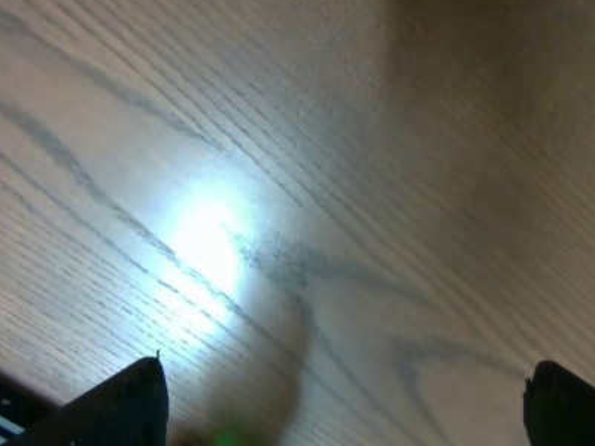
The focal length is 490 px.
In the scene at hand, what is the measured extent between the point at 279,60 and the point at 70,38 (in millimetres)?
105

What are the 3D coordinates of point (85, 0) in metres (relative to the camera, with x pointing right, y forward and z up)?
(-0.104, 0.247, 0.110)

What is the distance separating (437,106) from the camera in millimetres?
247

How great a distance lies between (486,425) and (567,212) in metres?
0.149

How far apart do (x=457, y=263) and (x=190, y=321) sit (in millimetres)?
161

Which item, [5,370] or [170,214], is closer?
[170,214]

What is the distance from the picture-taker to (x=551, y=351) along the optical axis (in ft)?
0.935

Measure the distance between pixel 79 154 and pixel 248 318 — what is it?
0.130m

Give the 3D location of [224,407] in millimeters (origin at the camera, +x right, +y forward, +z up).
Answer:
(-45, 315, -117)

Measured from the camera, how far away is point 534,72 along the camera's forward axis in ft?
0.780

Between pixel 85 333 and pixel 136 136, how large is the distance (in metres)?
0.126

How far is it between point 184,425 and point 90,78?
0.712 ft

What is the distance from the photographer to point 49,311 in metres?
0.303

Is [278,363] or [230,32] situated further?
[278,363]

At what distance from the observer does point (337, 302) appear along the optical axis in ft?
0.937

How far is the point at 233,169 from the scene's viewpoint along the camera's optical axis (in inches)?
10.48

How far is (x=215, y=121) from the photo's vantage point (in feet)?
0.850

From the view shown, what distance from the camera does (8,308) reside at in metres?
0.304

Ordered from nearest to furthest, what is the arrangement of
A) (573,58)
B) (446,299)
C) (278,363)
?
(573,58) → (446,299) → (278,363)

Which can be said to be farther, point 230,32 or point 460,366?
point 460,366

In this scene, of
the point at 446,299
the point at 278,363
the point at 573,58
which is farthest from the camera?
the point at 278,363

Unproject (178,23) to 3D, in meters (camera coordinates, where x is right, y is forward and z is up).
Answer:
(-0.059, 0.246, 0.100)

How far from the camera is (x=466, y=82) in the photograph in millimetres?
242
